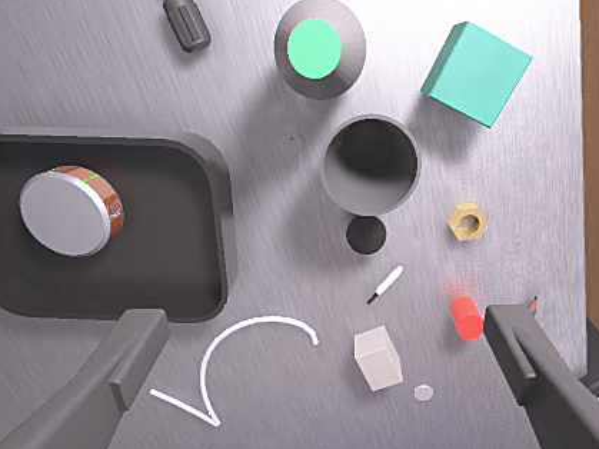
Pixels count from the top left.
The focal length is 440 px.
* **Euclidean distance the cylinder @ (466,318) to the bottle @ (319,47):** 30.0 cm
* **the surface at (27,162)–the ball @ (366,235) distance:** 33.8 cm
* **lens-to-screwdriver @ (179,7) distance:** 37.6 cm
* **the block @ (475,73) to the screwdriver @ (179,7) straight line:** 23.6 cm
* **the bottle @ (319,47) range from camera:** 25.9 cm
